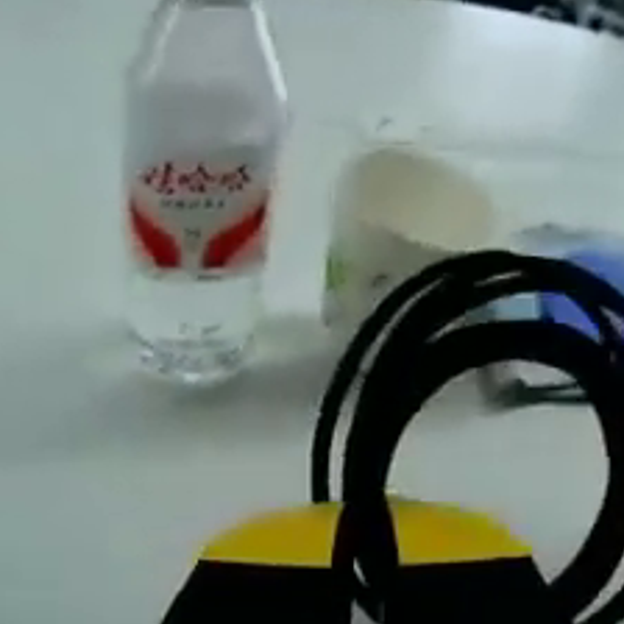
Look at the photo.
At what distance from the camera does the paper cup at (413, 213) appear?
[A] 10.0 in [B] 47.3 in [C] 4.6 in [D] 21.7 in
A
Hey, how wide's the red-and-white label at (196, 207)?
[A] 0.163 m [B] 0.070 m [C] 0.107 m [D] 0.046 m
D
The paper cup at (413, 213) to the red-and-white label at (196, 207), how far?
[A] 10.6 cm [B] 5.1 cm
A
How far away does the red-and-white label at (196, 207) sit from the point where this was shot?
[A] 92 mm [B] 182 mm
B
